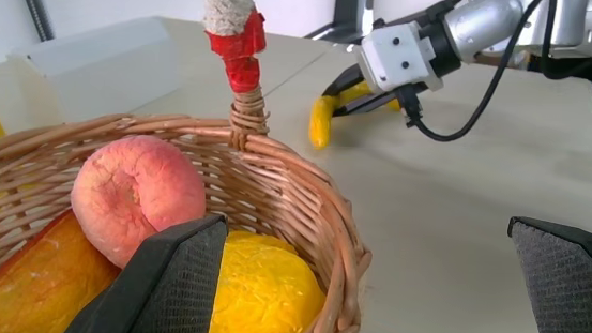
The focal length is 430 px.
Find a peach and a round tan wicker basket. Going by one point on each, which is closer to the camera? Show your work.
Peach: at (139, 187), depth ≈ 20.0 cm
Round tan wicker basket: at (272, 193), depth ≈ 22.8 cm
Depths: 20.0 < 22.8
Closer to the camera: peach
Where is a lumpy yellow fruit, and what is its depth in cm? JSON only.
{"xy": [270, 296], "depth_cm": 15.0}
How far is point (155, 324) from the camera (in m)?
0.066
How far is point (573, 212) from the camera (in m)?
0.354
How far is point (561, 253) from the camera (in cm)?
8.2
